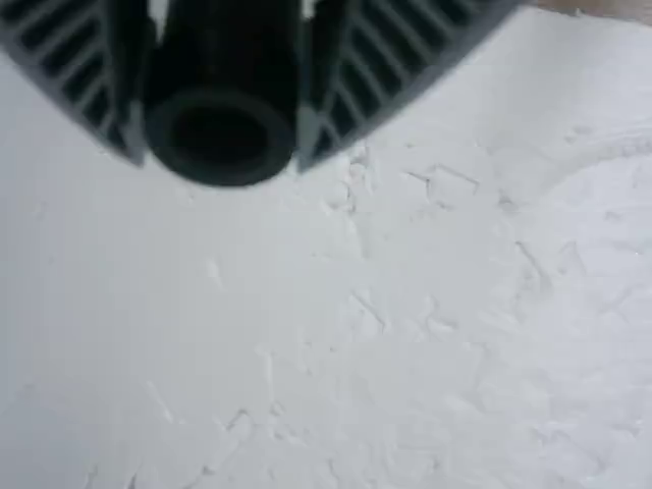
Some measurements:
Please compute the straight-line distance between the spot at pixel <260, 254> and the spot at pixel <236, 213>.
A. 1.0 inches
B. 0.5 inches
A
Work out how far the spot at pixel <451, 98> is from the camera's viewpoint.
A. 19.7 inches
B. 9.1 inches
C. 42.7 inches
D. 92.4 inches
B
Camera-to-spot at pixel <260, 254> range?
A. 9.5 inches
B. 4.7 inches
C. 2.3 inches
A
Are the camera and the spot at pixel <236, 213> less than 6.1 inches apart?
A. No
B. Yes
A
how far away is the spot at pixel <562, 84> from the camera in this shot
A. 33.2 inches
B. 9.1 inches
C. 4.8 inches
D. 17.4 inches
B
